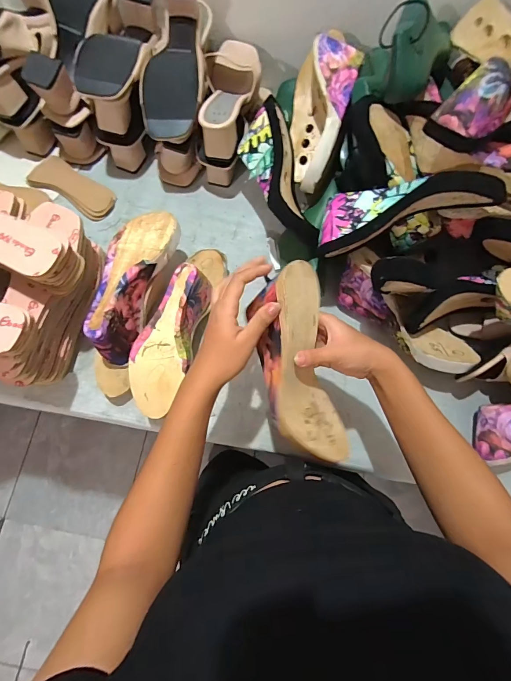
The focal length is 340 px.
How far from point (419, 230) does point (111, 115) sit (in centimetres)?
52.0

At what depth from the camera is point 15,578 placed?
3.808ft

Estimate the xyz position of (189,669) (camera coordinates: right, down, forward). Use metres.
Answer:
(-0.031, 0.155, 0.160)

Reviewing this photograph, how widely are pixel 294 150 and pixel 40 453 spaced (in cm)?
129.8

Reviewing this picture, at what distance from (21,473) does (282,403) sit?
4.210ft

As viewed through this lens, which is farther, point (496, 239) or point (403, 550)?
point (496, 239)

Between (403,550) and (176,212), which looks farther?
(176,212)

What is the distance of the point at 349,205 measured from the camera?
1.530 feet

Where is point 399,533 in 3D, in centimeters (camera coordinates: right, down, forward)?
(9.7, 13.1, 23.1)

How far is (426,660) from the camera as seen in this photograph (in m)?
0.153

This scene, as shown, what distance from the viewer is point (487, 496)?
316 mm

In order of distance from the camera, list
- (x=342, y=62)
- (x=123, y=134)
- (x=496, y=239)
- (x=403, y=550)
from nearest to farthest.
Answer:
(x=403, y=550), (x=496, y=239), (x=342, y=62), (x=123, y=134)

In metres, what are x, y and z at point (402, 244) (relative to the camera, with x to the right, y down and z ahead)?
(0.242, -0.157, 0.560)

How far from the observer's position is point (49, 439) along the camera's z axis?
1.233m

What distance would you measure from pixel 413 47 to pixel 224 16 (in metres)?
0.379

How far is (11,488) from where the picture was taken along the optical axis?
3.988 ft

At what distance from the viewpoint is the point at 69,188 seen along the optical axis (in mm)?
637

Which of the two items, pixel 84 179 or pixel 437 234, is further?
pixel 84 179

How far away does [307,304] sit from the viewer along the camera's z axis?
0.373 m

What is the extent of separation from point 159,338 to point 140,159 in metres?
0.401

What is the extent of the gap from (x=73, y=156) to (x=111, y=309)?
14.05 inches

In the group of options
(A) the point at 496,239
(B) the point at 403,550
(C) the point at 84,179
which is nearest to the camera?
(B) the point at 403,550

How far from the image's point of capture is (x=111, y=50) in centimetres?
52.4
